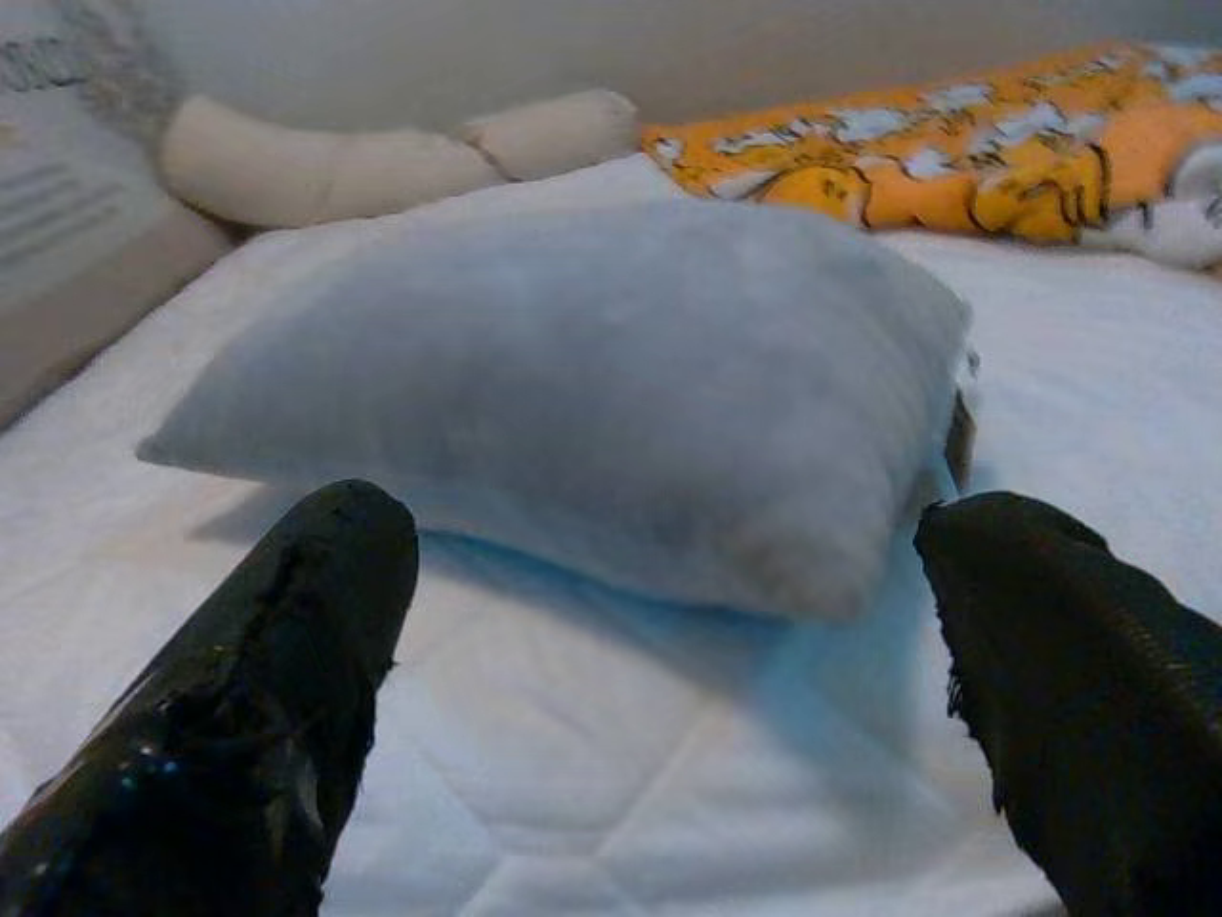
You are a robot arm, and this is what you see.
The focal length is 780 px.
Grasp planning: width of the pillow at <676, 400>, in cm? Leave out the unit.
=> 16.1
